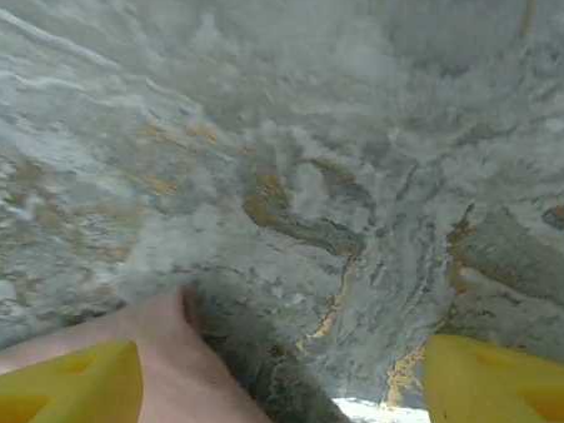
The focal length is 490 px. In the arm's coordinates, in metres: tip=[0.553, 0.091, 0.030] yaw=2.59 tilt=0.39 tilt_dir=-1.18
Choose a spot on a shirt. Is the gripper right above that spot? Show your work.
Shirt: at (170, 376)
Spot straight below the gripper: (298, 334)
Gap right in the image ≈ -0.026 m
Gap up in the image ≈ -0.010 m
Image right, in the arm's axes = (cos(yaw), sin(yaw)) = (cos(2.59), sin(2.59)) = (-0.852, 0.524)
Image up, in the arm's axes = (-sin(yaw), cos(yaw)) = (-0.524, -0.852)
Move = gap right × image right + gap up × image up = -0.026 × (-0.852, 0.524) + (-0.010) × (-0.524, -0.852) = (0.027, -0.005) m
Target = tip + move = (0.553, 0.091) + (0.027, -0.005) = (0.580, 0.086) m
Length of the move = √(0.027² + (-0.005)²) = 0.027 m
Lined up (within 0.02 m)? 0.027 ≥ 0.02, so no
